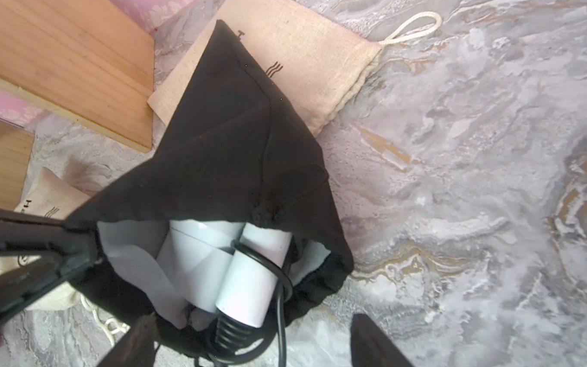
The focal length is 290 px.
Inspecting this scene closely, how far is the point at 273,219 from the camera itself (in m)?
0.159

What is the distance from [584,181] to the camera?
19.2 cm

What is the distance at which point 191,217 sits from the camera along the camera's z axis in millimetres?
138

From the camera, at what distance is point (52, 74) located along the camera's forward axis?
0.264 m

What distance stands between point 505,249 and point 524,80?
106 mm

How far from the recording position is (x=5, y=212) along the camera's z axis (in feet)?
0.349

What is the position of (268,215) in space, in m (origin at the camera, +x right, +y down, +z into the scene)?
(-0.014, 0.016, 0.156)

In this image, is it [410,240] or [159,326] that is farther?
[410,240]

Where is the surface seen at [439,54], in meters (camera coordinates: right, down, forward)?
(0.111, -0.095, 0.243)

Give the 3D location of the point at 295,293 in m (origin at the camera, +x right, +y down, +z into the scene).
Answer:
(0.000, 0.075, 0.220)

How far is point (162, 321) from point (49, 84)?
10.18 inches

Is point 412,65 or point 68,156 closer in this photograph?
point 412,65

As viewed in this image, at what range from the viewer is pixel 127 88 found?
356 millimetres

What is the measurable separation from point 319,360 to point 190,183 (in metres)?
0.157

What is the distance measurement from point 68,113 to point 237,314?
0.268m

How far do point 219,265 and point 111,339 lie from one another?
0.225 m

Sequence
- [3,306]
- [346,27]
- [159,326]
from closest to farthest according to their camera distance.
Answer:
[3,306] → [159,326] → [346,27]

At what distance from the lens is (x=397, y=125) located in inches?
9.53

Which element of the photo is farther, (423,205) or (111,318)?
(111,318)

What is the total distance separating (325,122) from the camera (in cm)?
26.7

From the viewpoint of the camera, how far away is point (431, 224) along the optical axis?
8.50 inches

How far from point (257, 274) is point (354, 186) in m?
0.107

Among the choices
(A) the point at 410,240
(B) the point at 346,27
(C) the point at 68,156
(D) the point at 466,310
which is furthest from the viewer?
(C) the point at 68,156
